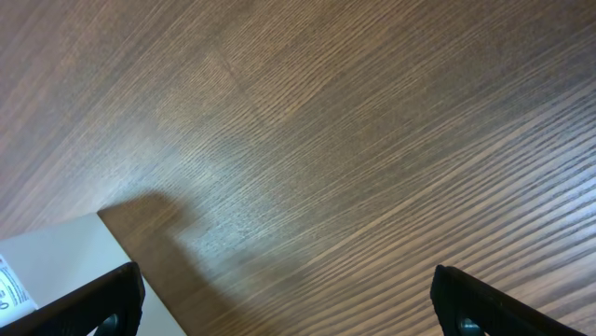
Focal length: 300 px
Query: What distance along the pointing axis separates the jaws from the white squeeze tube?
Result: 0.11 m.
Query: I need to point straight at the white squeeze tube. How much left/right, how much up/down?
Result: 0.24 m to the left / 0.14 m down.
